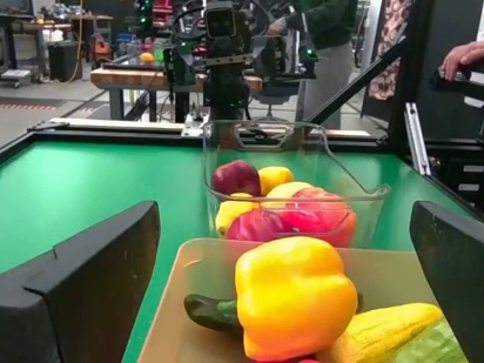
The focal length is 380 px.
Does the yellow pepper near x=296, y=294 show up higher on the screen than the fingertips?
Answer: no
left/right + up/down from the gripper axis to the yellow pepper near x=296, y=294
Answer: right by 15 mm; down by 107 mm
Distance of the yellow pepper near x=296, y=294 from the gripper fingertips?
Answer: roughly 145 mm
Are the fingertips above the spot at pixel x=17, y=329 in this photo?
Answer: yes
